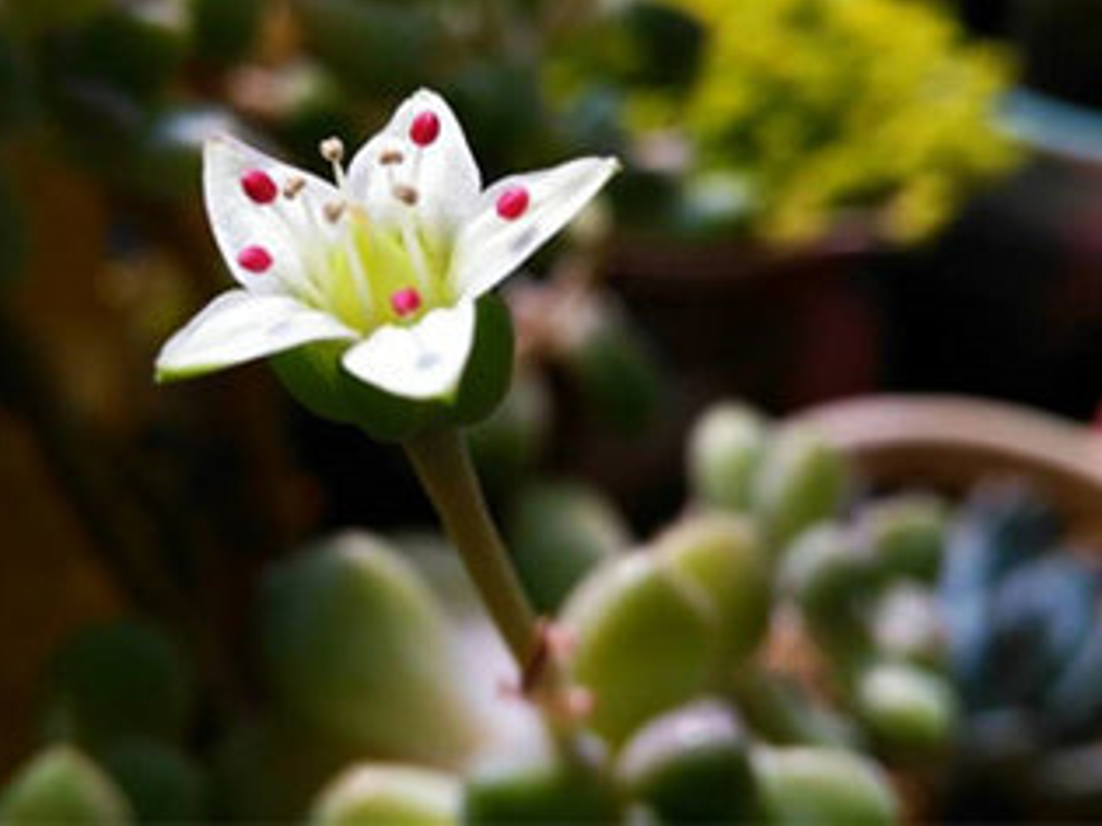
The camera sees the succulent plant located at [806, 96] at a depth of 0.39 metres.
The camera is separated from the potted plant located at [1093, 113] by 0.48 metres.
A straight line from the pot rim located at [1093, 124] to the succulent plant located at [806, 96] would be 0.09 metres long.
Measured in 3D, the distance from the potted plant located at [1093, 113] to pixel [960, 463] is 0.15 metres.
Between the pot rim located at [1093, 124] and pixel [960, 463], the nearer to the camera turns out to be pixel [960, 463].
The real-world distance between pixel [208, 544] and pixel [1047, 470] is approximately 0.11 metres.
